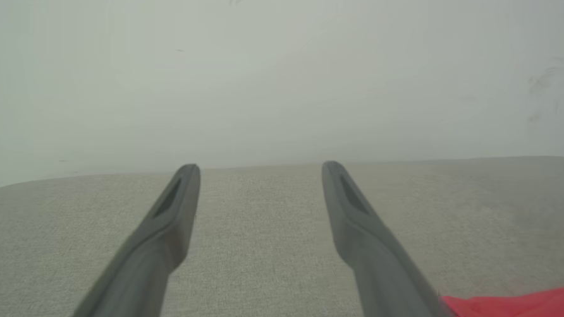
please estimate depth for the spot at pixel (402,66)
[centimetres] I'd estimate 67.0 centimetres.
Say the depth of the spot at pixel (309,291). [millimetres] I'd say 279 millimetres.
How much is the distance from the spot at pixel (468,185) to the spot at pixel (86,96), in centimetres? Just about 70.1 centimetres.
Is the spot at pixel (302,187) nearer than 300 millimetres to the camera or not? no
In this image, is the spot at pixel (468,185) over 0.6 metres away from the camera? no
